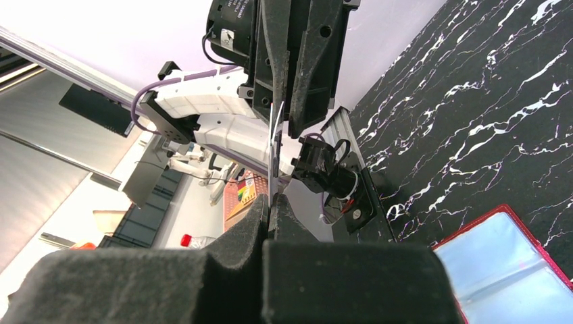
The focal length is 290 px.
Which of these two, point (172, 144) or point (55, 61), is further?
point (172, 144)

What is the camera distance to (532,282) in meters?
0.271

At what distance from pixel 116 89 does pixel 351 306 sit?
0.875 m

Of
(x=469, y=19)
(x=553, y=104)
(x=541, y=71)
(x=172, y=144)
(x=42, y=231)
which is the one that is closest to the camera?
(x=553, y=104)

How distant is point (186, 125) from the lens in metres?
0.505

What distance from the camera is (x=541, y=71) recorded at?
1.212 ft

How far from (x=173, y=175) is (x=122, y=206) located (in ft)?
1.842

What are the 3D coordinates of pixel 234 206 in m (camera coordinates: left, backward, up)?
(0.182, -1.019, -0.143)

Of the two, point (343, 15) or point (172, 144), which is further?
point (172, 144)

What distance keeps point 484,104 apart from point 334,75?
31.5cm

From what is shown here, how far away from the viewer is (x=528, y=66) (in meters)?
0.389

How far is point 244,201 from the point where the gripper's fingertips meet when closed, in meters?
0.824

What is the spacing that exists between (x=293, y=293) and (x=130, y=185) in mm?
1019

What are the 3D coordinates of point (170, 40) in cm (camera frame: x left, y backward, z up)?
(28.1, -70.1, 30.1)

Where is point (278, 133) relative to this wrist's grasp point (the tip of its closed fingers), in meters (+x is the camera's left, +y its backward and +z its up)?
(-0.003, -0.017, 0.036)

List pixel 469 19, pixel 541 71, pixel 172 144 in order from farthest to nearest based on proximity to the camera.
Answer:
pixel 172 144, pixel 469 19, pixel 541 71

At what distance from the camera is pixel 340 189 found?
1.874 ft

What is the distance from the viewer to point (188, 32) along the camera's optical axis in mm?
691

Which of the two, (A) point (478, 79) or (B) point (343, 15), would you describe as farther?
(A) point (478, 79)

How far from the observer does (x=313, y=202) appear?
0.731m

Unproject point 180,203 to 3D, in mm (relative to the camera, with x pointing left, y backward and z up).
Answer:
(1010, -2760, -364)

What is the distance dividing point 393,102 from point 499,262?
0.398 m

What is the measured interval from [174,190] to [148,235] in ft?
1.948

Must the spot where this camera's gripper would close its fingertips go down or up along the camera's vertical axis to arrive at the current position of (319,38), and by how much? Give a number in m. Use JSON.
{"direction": "up", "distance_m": 0.101}

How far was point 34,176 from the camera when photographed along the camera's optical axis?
2.498 m

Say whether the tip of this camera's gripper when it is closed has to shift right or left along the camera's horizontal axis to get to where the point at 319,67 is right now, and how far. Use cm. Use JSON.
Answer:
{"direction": "right", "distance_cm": 3.2}

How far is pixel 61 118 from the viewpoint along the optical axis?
287.7 cm
